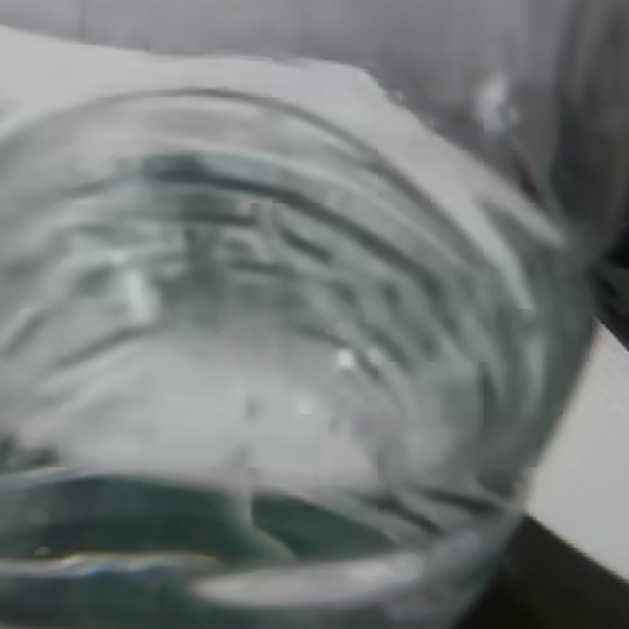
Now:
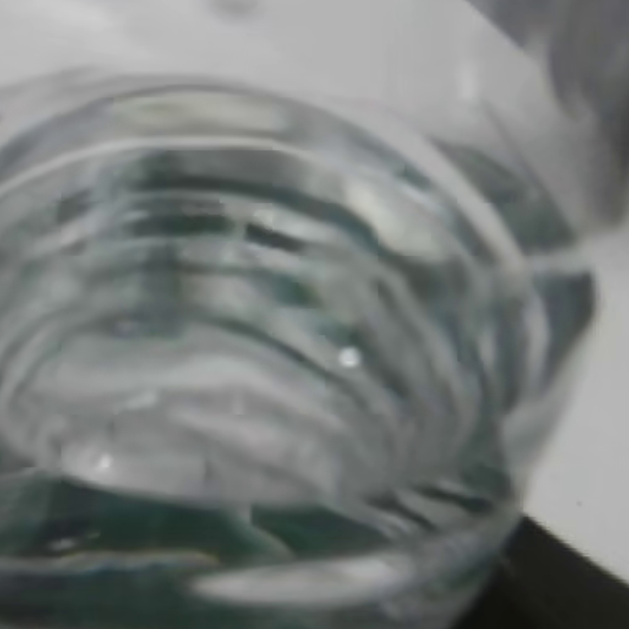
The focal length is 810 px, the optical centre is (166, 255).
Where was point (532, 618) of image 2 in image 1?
on the gripper
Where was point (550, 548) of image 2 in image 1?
on the gripper
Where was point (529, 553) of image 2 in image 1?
on the gripper
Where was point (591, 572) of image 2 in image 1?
on the gripper
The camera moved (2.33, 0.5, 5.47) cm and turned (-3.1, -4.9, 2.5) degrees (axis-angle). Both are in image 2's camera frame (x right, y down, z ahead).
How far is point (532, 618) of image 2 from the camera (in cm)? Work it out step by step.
In image 1: it moves with the camera, so can't triangulate
Depth: about 7.0 cm
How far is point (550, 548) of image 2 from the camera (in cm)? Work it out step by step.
In image 1: it moves with the camera, so can't triangulate
Depth: about 8.2 cm
